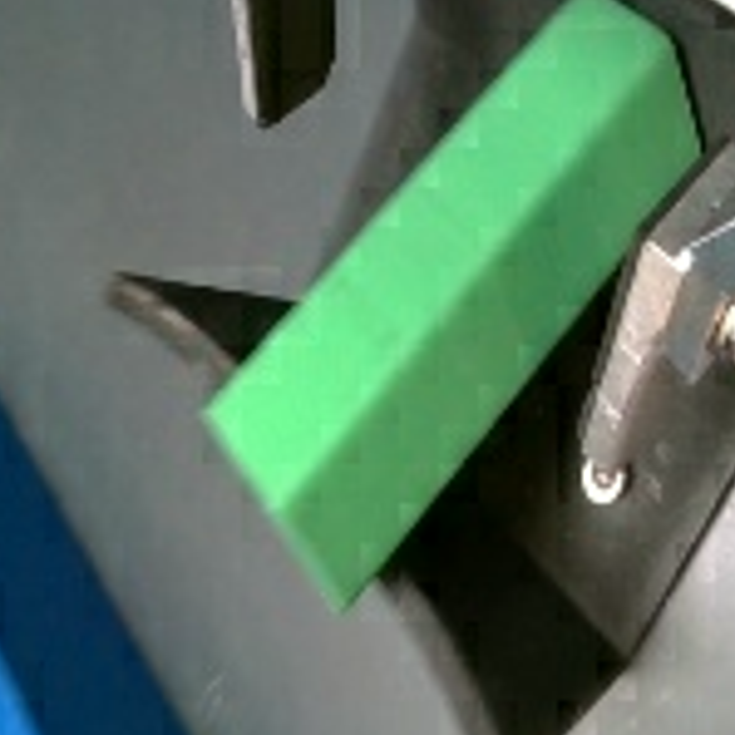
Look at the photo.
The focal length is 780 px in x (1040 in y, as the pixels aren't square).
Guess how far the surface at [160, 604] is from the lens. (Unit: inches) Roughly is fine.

approximately 11 in

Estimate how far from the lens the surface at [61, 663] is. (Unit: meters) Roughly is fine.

approximately 0.26 m

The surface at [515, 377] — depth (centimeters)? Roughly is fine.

approximately 14 cm

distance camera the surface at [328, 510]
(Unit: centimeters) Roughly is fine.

approximately 13 cm

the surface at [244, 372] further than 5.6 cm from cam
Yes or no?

yes

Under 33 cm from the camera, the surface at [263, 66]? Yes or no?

yes

